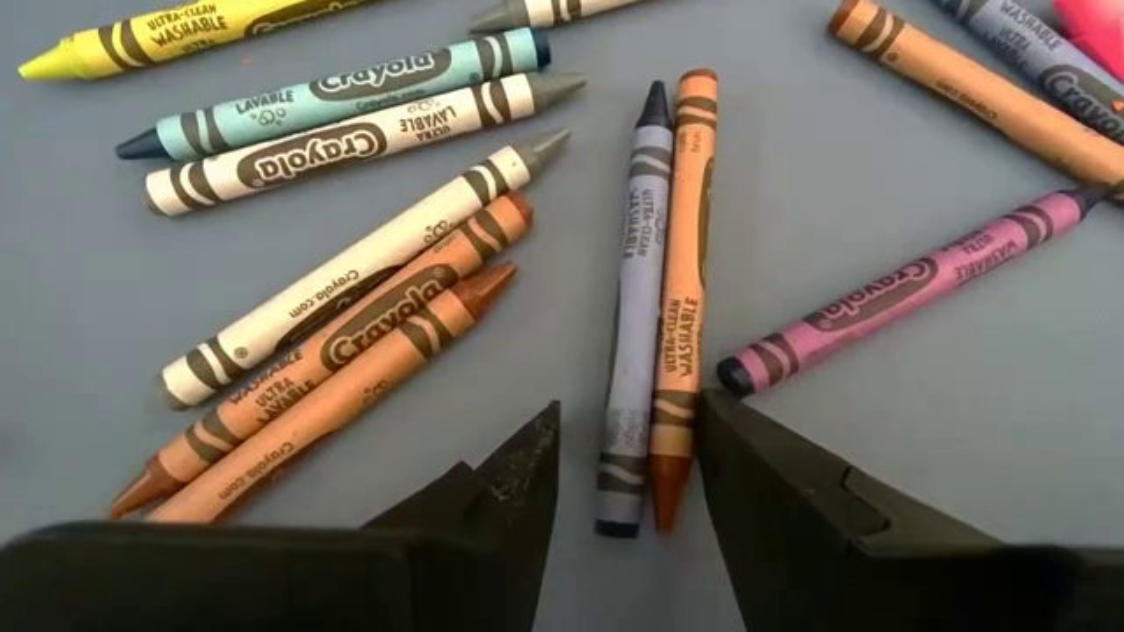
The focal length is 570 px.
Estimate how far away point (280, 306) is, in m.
0.10
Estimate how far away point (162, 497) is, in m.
0.10
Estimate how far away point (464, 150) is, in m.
0.12
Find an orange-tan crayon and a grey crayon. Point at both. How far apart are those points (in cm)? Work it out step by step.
Orange-tan crayon: at (696, 106), depth ≈ 11.5 cm
Grey crayon: at (622, 471), depth ≈ 10.2 cm
Offset across the image ≈ 7.2 cm
Depth offset = 11.5 - 10.2 = 1.3 cm
Total distance = √(offset across the image² + depth offset²) = √(7.2² + 1.3²) = 7.3 cm
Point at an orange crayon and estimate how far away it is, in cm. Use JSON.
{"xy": [446, 318], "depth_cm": 10.6}
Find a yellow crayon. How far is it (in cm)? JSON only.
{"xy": [185, 28], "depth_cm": 11.7}
